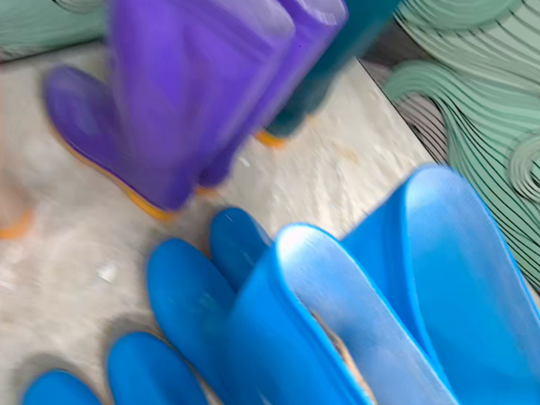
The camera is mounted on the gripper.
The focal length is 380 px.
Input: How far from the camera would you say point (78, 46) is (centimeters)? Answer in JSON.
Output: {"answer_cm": 56.6}
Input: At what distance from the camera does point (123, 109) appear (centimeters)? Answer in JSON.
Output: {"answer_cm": 36.4}
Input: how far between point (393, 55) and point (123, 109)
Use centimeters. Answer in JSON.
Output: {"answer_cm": 58.9}
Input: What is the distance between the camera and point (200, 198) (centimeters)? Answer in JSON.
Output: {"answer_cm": 51.0}
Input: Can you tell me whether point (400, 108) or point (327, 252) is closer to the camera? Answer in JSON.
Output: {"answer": "point (327, 252)"}
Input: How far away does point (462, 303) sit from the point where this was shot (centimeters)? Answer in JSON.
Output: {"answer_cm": 27.1}
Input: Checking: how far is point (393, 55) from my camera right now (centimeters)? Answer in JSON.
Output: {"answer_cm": 79.7}
